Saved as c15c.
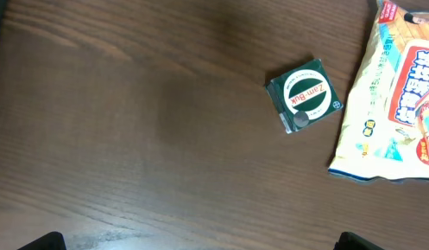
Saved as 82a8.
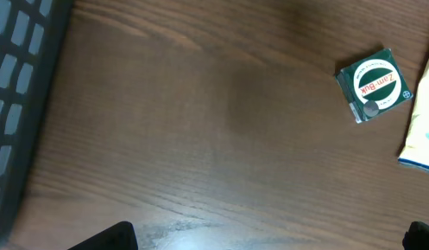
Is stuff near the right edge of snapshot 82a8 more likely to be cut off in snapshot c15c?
No
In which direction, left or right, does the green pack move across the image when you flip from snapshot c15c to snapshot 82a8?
Right
